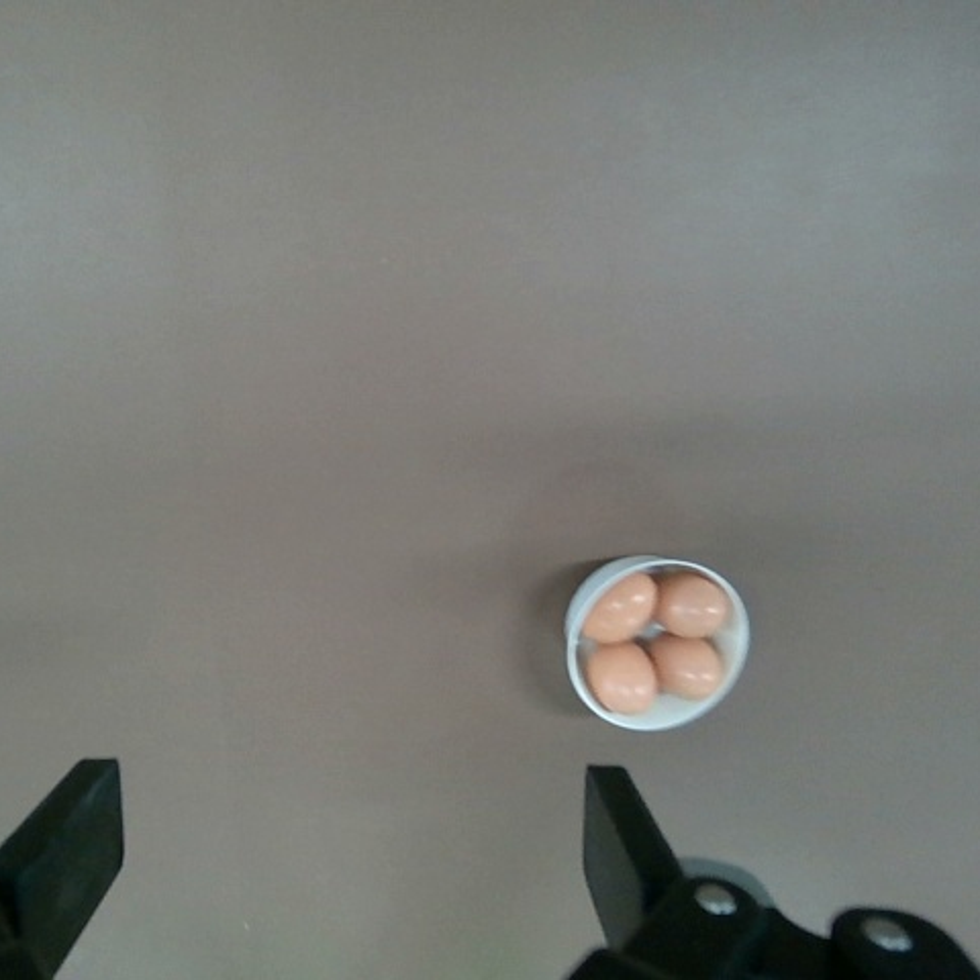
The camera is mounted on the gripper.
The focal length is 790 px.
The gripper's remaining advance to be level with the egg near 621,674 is 33.2 centimetres.
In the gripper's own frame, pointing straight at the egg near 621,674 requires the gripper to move down.
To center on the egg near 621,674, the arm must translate right.
